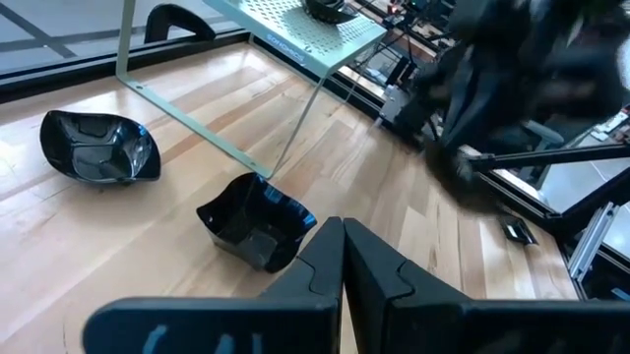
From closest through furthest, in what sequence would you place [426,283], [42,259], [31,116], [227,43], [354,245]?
[426,283]
[354,245]
[42,259]
[31,116]
[227,43]

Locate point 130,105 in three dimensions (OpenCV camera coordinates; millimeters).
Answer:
(-212, -84, 360)

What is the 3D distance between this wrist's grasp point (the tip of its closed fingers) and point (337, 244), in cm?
2.7

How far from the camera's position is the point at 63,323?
0.653 feet

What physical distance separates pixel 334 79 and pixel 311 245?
1.967 feet

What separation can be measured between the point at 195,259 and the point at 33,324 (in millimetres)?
105

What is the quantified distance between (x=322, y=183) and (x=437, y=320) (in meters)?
0.373

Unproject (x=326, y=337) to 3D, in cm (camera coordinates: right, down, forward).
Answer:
(0.1, 1.8, 3.6)

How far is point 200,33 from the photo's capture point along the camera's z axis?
1.673 feet

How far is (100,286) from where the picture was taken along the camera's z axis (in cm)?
22.2

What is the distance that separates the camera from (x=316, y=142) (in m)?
0.480

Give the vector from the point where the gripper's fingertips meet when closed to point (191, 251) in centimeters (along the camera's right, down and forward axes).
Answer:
(-11.7, 4.2, 16.1)

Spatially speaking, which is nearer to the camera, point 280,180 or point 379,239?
point 379,239

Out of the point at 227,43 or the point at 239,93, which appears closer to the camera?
the point at 239,93

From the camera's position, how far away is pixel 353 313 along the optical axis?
8.5 centimetres

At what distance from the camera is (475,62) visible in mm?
279

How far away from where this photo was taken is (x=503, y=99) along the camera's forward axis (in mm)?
260

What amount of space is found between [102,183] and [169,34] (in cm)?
30.7

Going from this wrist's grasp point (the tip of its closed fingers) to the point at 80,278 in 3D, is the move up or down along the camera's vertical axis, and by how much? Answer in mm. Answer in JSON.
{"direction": "down", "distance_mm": 50}

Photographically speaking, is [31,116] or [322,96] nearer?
[31,116]

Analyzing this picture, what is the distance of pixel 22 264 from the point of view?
211 mm

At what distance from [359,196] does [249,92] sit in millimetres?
233

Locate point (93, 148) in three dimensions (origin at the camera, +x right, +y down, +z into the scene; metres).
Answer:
(-0.205, -0.028, 0.289)

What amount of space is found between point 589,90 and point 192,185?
1.129 ft

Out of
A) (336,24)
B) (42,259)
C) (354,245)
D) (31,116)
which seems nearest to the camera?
(354,245)

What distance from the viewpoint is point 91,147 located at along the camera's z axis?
11.37 inches

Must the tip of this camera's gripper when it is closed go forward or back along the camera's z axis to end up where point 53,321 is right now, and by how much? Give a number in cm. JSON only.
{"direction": "forward", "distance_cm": 8.8}
